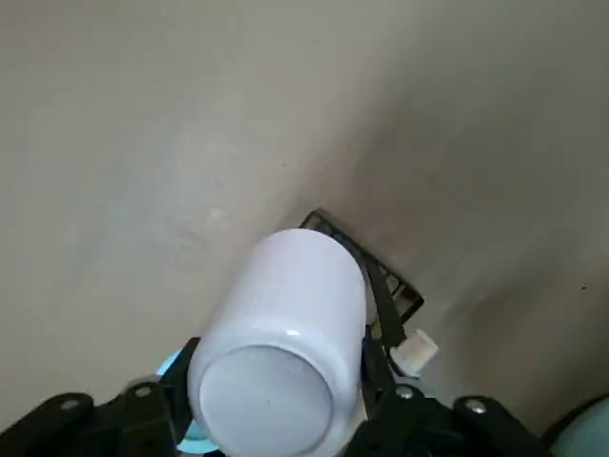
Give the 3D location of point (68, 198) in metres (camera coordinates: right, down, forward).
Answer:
(-0.221, -0.033, 0.340)

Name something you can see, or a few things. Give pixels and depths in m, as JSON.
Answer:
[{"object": "white cup", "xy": [282, 348], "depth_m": 0.114}]

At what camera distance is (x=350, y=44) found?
30.5 centimetres

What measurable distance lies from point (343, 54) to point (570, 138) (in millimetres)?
208

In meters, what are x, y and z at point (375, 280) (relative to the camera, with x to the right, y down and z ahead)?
(0.051, 0.034, 0.271)

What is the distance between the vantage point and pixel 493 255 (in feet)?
1.114

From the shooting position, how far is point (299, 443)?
12.4 cm

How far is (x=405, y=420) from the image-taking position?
3.56 inches

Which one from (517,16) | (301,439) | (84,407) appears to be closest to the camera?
(84,407)

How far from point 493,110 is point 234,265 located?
0.267m

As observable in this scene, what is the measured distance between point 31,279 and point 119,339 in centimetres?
10.2

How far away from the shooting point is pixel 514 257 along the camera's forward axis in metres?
0.339

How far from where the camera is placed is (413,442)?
3.26 inches

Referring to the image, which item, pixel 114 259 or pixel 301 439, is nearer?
pixel 301 439

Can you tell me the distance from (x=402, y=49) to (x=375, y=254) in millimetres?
177

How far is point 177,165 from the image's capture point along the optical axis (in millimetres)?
331

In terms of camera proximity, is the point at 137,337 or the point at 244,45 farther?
the point at 137,337

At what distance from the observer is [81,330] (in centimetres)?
36.9
